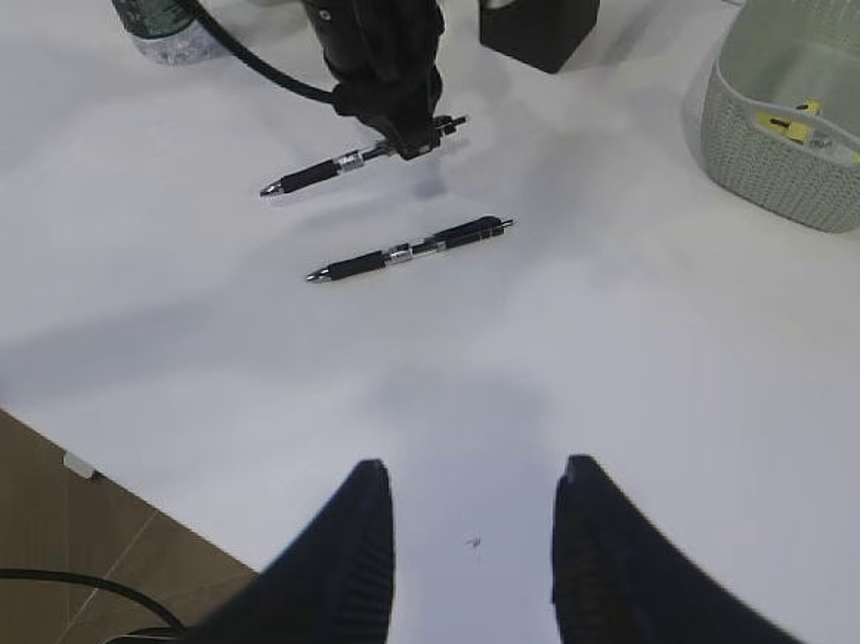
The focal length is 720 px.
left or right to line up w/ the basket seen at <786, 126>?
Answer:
right
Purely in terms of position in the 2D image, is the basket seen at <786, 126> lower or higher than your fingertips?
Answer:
higher
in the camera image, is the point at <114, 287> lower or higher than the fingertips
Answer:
higher
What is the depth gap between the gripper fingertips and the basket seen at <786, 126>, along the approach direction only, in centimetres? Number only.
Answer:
37.2
